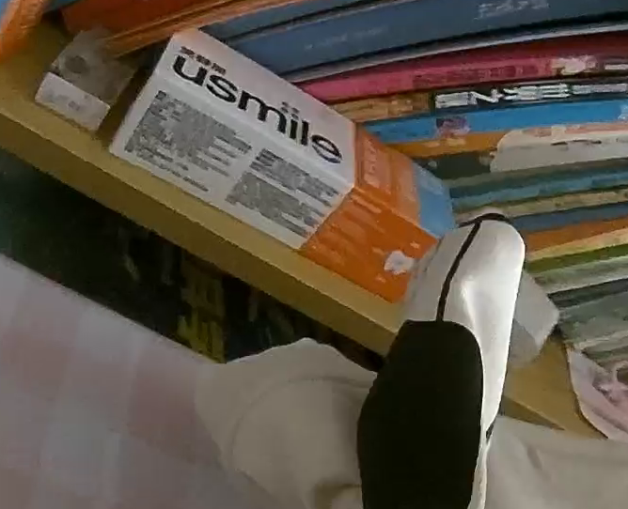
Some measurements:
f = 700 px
What's the camera's distance to pixel (135, 337) in metres? From the lens, pixel (135, 337) is about 0.261 meters away.
Depth to pixel (446, 17), please. Report lengths in metres. The picture puts pixel (446, 17) at a depth of 0.283 meters.
Pick the nearer of pixel (406, 426) and pixel (545, 98). Of pixel (545, 98) and pixel (406, 426), the one nearer the lens is pixel (406, 426).
